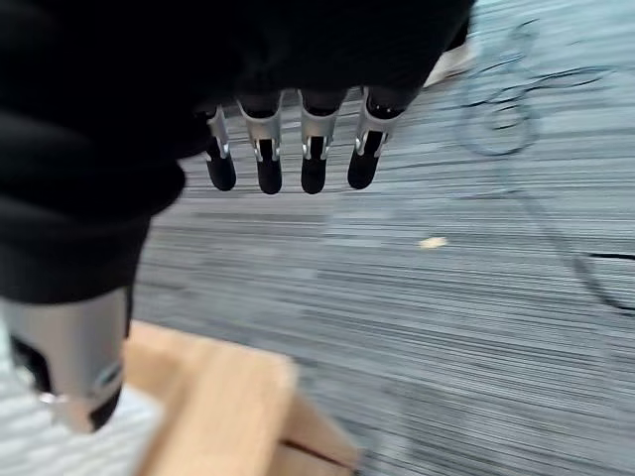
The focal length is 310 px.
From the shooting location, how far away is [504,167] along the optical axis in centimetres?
79.2

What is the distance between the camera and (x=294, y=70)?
0.224ft

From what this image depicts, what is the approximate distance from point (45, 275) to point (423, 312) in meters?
0.69

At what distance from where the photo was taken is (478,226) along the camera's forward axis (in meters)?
0.74

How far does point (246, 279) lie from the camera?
34.15 inches

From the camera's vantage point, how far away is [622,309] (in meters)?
0.55

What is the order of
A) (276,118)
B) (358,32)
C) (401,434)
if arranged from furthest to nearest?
1. (401,434)
2. (276,118)
3. (358,32)

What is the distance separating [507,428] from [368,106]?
617mm

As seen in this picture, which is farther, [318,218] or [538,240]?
[318,218]

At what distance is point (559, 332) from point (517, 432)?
0.20 metres

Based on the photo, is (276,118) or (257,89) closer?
(257,89)

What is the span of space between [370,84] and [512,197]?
820 millimetres

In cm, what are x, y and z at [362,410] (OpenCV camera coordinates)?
(10.2, 30.1, 60.7)

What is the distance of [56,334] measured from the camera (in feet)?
0.21

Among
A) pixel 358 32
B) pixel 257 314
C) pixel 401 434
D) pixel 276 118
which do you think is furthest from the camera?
pixel 257 314

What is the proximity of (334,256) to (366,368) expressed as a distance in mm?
291

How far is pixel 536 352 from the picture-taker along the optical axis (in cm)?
56.4

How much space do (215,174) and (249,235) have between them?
0.78 meters

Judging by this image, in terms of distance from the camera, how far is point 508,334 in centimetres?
59.3

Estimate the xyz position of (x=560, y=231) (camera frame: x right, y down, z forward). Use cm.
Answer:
(53.5, -5.2, 66.9)

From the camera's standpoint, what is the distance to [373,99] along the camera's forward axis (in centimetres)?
9.6

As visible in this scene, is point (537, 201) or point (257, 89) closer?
point (257, 89)

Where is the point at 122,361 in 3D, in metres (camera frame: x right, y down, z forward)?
(-0.049, 0.028, 0.082)
